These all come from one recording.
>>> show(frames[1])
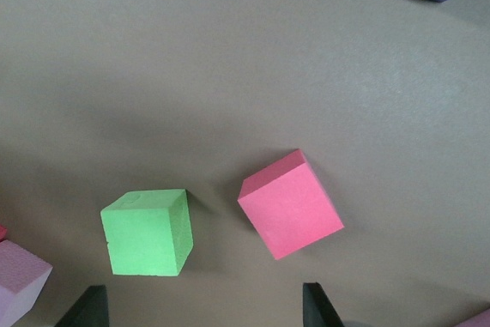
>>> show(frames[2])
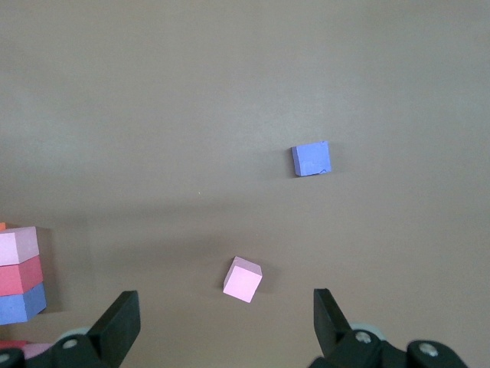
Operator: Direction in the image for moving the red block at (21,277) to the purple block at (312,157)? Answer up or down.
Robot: up
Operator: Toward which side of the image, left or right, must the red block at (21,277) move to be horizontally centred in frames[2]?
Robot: right
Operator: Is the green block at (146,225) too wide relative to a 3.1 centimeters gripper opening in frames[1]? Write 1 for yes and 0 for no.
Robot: 1
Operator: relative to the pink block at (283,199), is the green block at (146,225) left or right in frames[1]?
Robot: left
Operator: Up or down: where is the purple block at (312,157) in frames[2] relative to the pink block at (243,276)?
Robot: up
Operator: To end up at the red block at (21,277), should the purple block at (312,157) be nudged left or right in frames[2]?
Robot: left
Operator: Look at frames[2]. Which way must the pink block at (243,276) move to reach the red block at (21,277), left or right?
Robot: left
